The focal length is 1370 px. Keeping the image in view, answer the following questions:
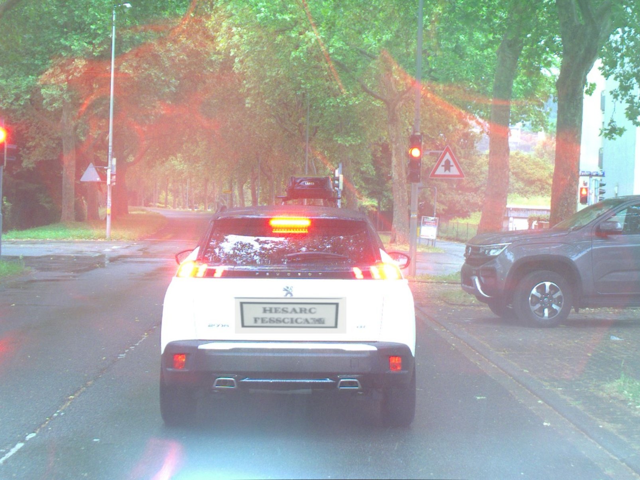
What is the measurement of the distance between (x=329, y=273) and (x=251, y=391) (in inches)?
36.2

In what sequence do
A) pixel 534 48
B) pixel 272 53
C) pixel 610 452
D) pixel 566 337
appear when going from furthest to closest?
pixel 272 53, pixel 534 48, pixel 566 337, pixel 610 452

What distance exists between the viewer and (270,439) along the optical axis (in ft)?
29.1

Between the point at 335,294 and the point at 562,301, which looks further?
the point at 562,301

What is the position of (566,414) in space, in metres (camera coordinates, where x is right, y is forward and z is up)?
(1.89, 10.50, -1.33)

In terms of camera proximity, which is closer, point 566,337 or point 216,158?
point 216,158

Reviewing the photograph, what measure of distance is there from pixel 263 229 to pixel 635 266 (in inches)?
406

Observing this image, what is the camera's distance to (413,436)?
8.93 m

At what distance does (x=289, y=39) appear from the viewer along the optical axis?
48492 mm

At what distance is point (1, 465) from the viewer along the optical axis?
8213 mm

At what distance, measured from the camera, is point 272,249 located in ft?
29.4

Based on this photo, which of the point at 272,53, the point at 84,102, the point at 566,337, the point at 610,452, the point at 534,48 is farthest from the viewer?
the point at 84,102

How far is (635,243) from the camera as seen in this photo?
59.7 feet

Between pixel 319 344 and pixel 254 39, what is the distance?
134 feet

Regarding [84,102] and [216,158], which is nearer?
[216,158]

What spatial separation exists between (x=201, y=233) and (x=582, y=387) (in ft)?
14.3

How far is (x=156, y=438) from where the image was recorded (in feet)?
29.4

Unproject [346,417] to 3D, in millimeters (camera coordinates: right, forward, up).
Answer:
(172, 8954, -1153)

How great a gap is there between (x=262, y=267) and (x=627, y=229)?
1017 cm

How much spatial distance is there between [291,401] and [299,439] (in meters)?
0.26

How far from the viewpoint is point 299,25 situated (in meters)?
55.4

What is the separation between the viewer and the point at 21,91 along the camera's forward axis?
5735 cm

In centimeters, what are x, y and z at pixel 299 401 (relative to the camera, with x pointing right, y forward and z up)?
(-13, 895, -105)
